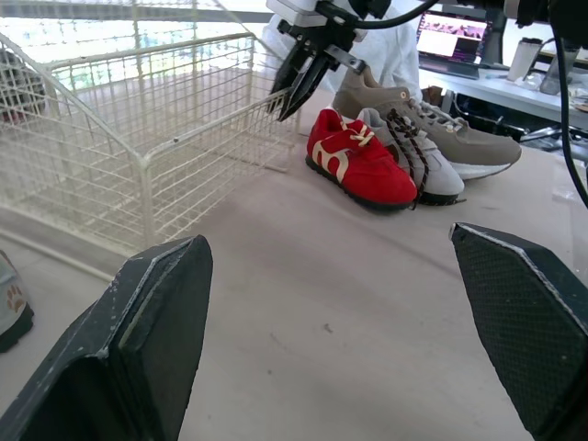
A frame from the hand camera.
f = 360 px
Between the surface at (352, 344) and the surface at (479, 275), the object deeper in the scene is the surface at (352, 344).
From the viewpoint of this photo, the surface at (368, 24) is 32 cm away.
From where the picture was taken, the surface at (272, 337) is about 23 cm away.
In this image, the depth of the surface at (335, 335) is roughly 23 cm.
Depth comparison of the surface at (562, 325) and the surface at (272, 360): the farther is the surface at (272, 360).
